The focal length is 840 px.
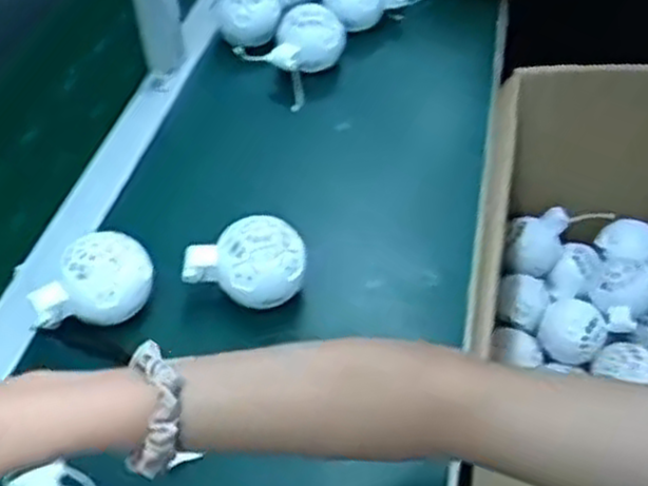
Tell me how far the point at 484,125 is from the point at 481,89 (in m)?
0.034

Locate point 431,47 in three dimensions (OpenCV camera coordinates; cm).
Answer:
(10.0, -18.2, 79.1)

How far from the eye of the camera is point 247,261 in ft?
1.866

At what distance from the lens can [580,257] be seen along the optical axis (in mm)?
869

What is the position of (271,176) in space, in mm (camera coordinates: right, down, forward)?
(-47, -59, 752)

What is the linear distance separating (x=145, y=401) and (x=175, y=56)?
1.585 ft

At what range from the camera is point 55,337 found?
0.576 meters

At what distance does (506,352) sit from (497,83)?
260 mm

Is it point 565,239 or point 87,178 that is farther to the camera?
point 565,239

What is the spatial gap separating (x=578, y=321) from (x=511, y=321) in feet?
0.207

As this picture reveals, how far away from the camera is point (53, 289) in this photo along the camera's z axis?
0.562 m

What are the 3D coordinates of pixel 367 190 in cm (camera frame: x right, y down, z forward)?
(3.9, -4.7, 74.6)

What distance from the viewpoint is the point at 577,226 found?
33.56 inches

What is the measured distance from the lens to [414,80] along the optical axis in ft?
2.506

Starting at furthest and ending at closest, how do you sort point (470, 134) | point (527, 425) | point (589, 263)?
point (589, 263) → point (470, 134) → point (527, 425)

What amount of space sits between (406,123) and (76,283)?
337 millimetres

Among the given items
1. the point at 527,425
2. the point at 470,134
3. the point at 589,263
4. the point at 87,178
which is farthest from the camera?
the point at 589,263

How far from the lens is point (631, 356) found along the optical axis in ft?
2.646

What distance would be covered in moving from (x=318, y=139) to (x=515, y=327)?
27.5 cm

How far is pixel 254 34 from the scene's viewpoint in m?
0.801

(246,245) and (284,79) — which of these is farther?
(284,79)

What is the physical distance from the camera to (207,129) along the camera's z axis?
0.757m

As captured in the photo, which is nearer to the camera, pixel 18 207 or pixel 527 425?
pixel 527 425
